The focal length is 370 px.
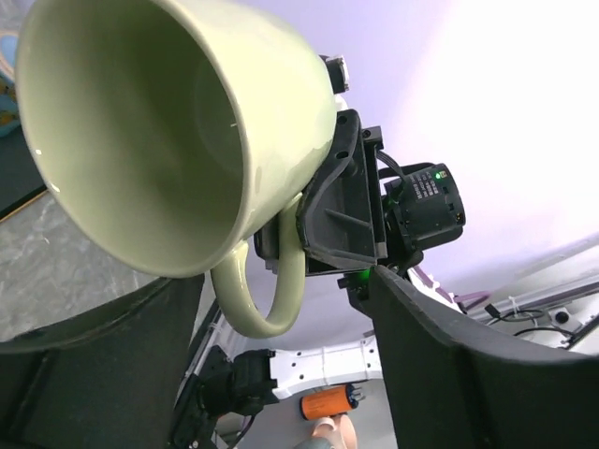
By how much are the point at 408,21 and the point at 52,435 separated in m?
0.702

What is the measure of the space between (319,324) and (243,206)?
853 mm

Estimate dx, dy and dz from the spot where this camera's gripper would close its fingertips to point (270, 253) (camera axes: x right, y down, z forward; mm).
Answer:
(-6, -6, 12)

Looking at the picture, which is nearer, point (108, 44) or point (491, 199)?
point (108, 44)

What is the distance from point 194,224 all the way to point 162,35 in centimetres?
6.8

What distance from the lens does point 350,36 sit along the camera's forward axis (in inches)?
24.57

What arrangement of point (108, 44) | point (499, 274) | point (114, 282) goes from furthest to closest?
point (499, 274), point (114, 282), point (108, 44)

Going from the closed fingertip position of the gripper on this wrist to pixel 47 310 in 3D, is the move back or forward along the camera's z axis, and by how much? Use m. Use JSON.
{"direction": "forward", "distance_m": 0.306}

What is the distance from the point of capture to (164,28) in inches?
5.03

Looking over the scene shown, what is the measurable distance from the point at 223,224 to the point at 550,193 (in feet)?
2.667

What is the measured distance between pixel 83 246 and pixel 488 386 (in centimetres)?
59.8

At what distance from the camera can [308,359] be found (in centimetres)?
56.6

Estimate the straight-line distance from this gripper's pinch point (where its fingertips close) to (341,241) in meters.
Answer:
0.057

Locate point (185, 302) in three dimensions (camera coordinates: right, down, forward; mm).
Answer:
(-39, 26, 127)

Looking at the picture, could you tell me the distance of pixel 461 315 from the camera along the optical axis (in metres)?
0.093

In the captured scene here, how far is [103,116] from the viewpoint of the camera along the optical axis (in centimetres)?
12.8

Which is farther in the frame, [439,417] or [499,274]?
[499,274]

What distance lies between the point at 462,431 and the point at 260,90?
88 mm

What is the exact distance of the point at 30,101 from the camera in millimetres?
110

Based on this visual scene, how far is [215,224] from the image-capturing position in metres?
0.136

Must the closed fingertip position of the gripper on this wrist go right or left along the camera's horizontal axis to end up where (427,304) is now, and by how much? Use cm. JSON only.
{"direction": "right", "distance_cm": 4.1}

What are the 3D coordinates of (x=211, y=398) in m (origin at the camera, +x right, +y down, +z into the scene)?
(-0.140, 0.280, 0.592)

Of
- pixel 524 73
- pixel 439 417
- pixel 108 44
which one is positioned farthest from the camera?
pixel 524 73

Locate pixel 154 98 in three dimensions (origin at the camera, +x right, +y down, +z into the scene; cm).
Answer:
(-5.7, -5.1, 14.4)

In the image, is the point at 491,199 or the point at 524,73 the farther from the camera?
the point at 491,199

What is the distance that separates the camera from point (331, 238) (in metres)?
0.183

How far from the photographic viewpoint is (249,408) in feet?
1.818
